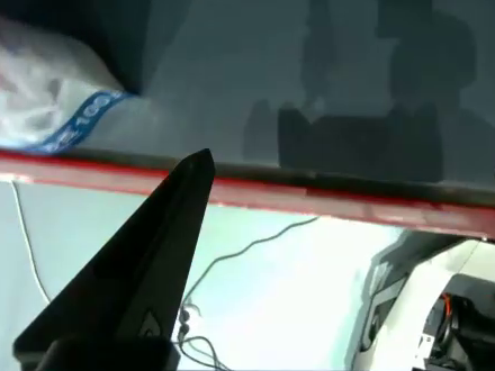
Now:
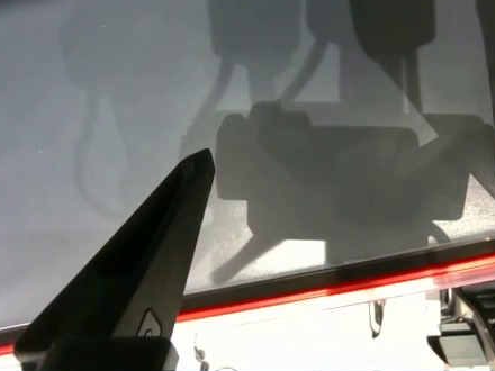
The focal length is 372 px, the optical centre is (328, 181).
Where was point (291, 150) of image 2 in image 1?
out of view
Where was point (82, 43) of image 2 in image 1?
out of view
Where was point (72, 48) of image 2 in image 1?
out of view
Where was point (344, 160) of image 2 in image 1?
out of view
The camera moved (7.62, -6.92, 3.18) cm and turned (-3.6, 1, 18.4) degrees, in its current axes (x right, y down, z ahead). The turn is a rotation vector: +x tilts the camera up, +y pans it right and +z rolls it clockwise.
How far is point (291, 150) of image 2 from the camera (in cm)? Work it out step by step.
Same point in image 1: out of view, so can't triangulate
Depth by eye: about 14.7 cm
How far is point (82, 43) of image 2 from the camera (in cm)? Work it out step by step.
Same point in image 1: out of view, so can't triangulate
Depth by eye: about 14.4 cm
